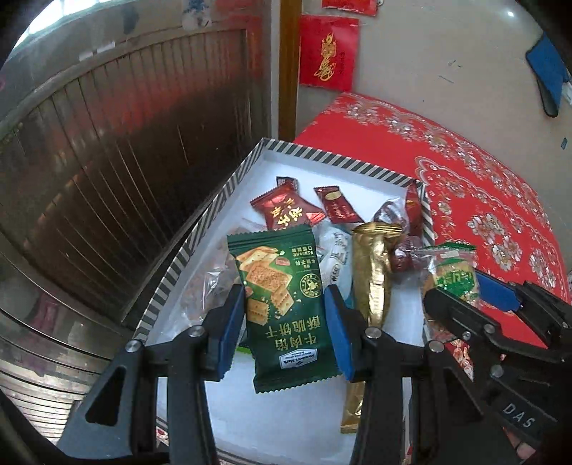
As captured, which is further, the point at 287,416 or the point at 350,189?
the point at 350,189

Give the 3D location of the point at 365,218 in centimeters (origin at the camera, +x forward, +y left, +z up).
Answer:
(24.5, -9.6, 2.1)

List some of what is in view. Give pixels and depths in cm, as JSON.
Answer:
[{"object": "green cracker packet", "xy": [282, 300], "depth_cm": 11.5}, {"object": "striped box", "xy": [200, 229], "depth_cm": 19.4}, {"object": "long gold packet", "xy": [372, 272], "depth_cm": 16.1}]

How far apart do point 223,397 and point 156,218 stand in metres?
0.370

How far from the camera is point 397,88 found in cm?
49.0

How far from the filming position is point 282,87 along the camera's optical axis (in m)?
0.573

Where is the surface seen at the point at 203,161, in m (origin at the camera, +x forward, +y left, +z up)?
(0.470, 0.186, 0.175)

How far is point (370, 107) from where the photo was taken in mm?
479

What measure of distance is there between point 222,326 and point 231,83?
0.532 metres

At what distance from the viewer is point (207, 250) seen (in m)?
0.206

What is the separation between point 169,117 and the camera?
32.2 centimetres

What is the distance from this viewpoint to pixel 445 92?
0.413 m

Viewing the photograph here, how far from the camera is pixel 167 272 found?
15.9 centimetres

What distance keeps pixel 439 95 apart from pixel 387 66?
17.9 centimetres

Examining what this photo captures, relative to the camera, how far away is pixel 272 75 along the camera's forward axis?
52.9 cm

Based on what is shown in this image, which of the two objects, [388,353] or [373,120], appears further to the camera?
[373,120]

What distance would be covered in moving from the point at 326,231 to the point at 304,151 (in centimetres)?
12.7

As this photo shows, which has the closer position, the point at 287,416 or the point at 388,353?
the point at 388,353
